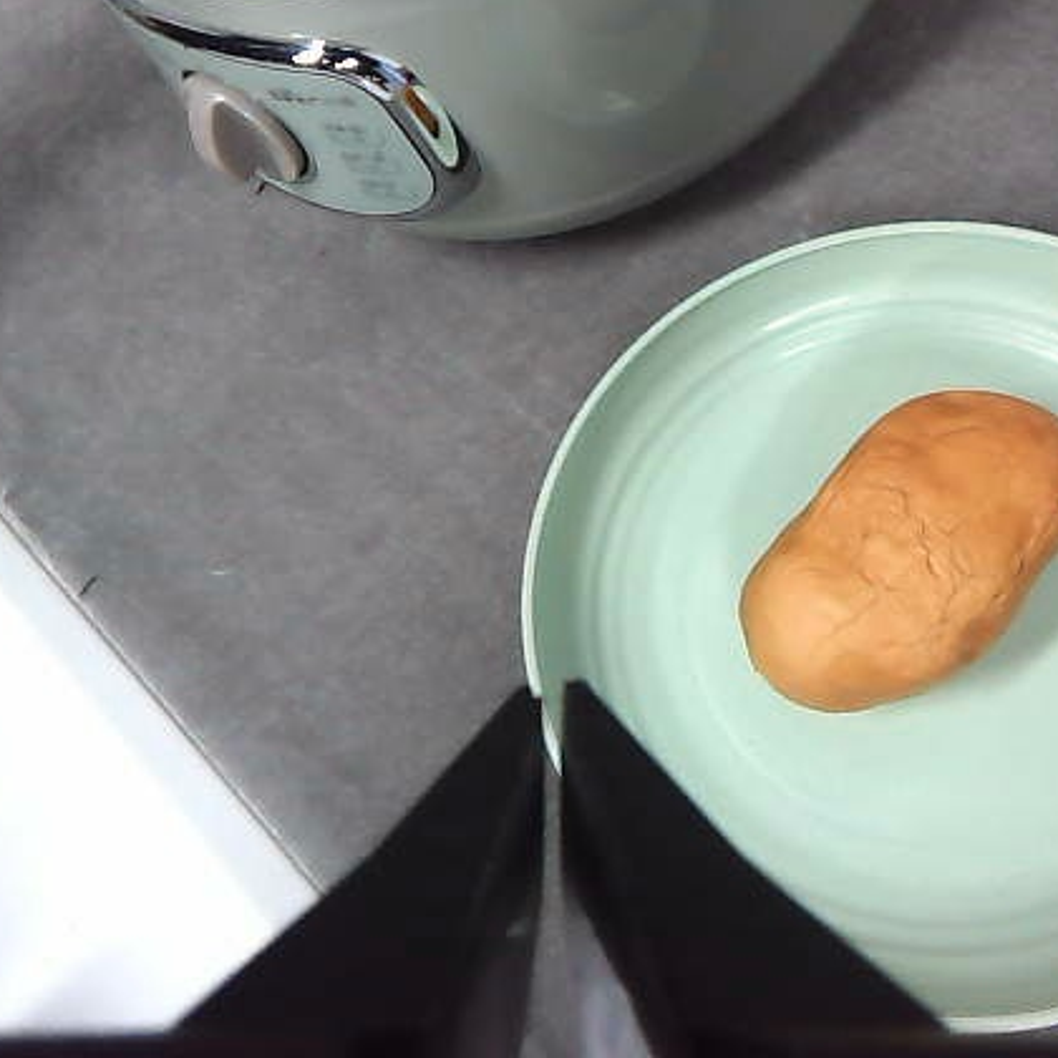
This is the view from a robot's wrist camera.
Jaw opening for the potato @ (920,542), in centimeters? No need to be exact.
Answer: 5 cm.
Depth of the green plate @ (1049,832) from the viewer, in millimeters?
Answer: 272 mm.
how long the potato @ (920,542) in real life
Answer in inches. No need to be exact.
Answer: 3 in.
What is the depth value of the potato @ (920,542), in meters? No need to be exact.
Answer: 0.25 m.
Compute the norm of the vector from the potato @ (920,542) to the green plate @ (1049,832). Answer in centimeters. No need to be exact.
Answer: 8 cm.
